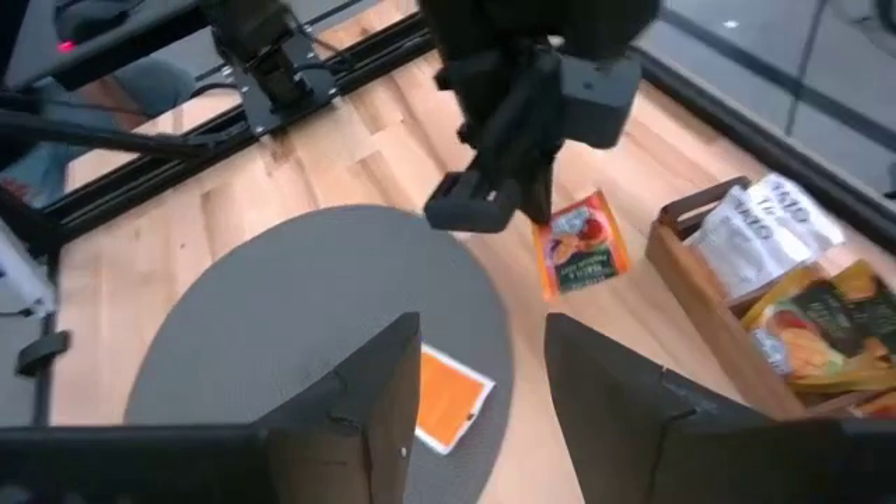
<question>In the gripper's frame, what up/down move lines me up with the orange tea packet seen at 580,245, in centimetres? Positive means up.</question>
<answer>-6.3</answer>
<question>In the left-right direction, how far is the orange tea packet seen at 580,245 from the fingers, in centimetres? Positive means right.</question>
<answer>9.7</answer>
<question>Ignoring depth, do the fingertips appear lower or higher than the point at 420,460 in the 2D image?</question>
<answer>higher</answer>
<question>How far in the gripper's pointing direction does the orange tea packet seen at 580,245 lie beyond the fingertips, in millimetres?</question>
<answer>241</answer>
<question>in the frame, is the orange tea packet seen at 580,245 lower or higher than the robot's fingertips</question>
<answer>higher</answer>
